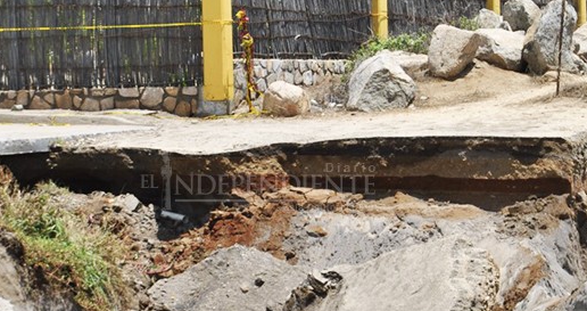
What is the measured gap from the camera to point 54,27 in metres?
14.0

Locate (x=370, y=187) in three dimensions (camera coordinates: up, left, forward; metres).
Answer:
(-0.25, -0.60, 9.35)

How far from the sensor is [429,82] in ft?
47.0

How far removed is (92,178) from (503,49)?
22.4 feet

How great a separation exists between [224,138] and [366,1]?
20.6 feet

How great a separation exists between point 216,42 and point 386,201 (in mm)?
4670

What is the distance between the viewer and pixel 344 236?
907cm

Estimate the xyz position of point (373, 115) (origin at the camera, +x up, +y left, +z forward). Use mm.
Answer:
(427, -860, 12775)

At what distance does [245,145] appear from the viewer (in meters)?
9.49

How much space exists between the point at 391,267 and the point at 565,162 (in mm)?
2208

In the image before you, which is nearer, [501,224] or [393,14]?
[501,224]

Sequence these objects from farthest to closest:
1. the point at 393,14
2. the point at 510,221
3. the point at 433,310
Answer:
the point at 393,14, the point at 510,221, the point at 433,310

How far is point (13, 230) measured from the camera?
7134 mm

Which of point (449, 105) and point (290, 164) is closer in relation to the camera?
point (290, 164)

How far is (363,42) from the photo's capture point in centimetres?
1578

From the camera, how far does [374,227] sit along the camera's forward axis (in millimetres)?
9044

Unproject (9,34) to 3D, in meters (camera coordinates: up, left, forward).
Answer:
(1.45, 3.41, 14.19)

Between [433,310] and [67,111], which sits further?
[67,111]

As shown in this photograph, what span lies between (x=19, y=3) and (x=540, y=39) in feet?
20.6

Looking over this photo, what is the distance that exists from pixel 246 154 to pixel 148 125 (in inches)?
119

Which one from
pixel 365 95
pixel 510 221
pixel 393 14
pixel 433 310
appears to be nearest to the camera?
pixel 433 310

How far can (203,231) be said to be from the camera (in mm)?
9161

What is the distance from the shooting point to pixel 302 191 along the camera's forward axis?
30.7 ft
